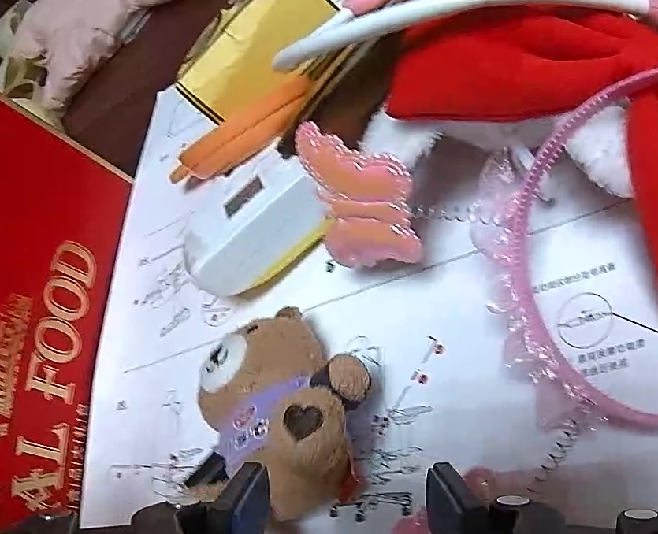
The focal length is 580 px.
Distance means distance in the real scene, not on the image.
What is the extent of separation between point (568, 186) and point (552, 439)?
4.13 inches

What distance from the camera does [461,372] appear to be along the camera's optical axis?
9.00 inches

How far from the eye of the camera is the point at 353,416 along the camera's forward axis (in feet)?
0.835

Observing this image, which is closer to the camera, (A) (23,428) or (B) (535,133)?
(B) (535,133)

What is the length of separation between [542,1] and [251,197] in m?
0.176

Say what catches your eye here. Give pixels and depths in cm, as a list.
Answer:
- pink headband [649,330]: 18.5 cm

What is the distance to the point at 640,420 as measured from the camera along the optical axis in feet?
0.567

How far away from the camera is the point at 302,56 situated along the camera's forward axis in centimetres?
21.2

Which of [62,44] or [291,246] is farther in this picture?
[62,44]

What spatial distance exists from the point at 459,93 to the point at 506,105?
16 mm

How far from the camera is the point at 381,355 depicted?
25.8 cm

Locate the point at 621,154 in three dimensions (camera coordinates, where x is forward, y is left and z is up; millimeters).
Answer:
(175, -95, 39)

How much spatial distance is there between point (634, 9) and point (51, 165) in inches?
16.03

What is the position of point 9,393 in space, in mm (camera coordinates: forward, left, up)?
(348, 216, -79)

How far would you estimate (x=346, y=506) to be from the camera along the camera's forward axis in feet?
0.773

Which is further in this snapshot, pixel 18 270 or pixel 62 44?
pixel 62 44

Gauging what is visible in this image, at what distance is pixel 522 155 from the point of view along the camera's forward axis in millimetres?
211

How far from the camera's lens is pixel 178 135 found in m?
0.487
